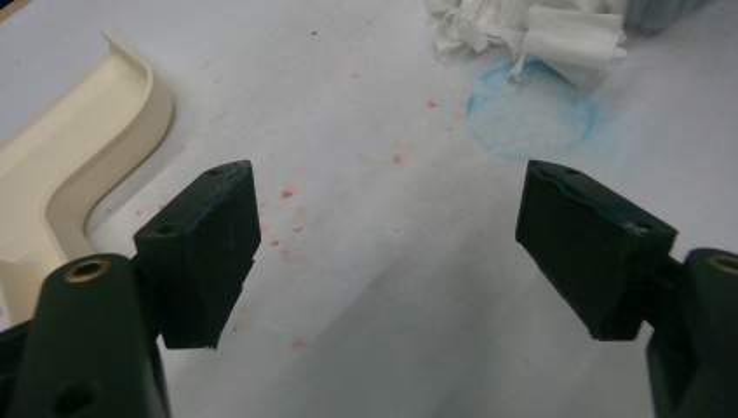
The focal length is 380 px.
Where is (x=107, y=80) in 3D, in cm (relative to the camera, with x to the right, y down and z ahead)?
(-15.3, -7.5, 21.9)

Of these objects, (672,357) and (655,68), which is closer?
(672,357)

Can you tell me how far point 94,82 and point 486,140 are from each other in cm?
22.5

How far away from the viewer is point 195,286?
75 millimetres

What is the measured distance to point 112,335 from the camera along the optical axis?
0.056 metres

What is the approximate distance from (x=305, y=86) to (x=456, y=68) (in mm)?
70

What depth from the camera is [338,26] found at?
19.5 cm

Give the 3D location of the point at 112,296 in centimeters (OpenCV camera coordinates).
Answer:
(-4.3, 1.5, 6.3)

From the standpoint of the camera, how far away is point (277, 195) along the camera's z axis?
0.503ft

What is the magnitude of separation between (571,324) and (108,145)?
0.190 m

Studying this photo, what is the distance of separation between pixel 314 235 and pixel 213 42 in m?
0.148

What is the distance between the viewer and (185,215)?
78 mm

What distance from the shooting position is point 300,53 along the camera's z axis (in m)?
0.192

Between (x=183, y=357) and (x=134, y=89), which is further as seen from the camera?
(x=134, y=89)

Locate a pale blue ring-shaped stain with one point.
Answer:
(531,108)

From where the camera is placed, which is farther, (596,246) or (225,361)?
(225,361)

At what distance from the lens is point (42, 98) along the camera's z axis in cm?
23.4

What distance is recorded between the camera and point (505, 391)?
103mm
